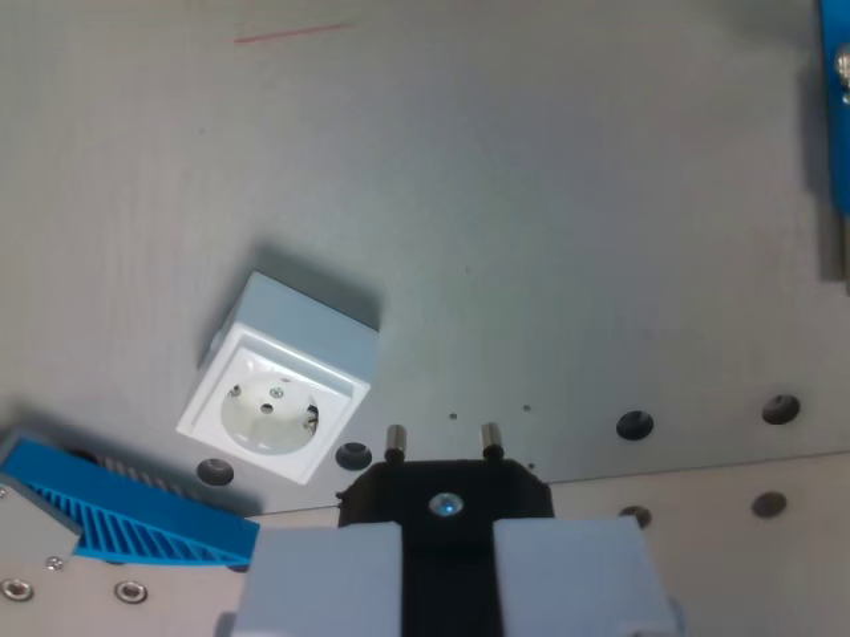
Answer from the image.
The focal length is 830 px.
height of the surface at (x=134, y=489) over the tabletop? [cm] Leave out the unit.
1.5
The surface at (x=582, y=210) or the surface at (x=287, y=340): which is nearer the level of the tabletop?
surface at (x=582, y=210)
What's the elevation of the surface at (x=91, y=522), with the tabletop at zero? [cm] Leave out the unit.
3.2
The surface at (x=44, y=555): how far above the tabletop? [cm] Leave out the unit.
4.1
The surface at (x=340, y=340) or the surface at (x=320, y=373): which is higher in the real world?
surface at (x=320, y=373)
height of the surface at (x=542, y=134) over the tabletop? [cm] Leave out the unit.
0.0
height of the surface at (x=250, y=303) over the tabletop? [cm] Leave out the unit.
2.7
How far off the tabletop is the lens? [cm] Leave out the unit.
32.0
